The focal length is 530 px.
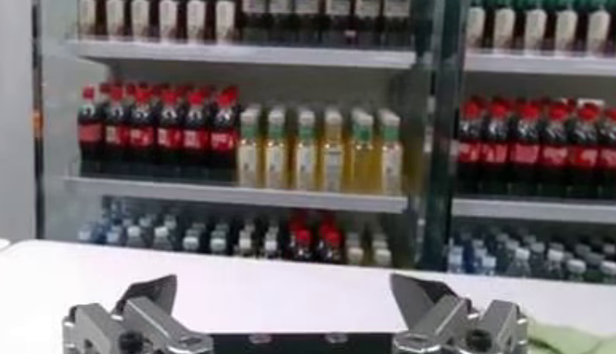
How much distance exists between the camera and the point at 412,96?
4.347 ft

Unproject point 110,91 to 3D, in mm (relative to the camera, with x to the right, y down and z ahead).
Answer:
(-539, -233, 1373)

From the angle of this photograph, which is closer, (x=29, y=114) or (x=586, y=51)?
(x=586, y=51)

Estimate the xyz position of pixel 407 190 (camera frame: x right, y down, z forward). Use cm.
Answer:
(24.2, 3.2, 132.4)

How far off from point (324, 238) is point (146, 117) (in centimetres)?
56.1

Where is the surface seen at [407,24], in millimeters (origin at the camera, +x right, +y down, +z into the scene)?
(246, -382, 1319)

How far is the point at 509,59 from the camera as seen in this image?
128.9 cm

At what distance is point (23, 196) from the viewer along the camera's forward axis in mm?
2019

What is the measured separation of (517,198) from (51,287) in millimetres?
1134

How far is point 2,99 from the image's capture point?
1947 millimetres

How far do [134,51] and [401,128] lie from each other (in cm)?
71.1

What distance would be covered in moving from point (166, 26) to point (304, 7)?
1.169ft

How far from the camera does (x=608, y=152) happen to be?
4.411ft

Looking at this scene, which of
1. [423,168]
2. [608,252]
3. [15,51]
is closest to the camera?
[423,168]

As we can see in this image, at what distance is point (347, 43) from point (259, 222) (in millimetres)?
569

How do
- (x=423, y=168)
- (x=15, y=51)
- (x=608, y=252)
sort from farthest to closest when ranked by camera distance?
(x=15, y=51) > (x=608, y=252) > (x=423, y=168)

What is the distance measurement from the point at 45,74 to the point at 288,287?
3.261ft

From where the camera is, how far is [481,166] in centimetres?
135.3

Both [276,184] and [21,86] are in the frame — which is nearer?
[276,184]

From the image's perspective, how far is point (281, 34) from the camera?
1.328 metres

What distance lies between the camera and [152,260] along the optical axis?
61.8 cm

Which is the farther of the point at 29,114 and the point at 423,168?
the point at 29,114

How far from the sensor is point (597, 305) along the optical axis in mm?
588
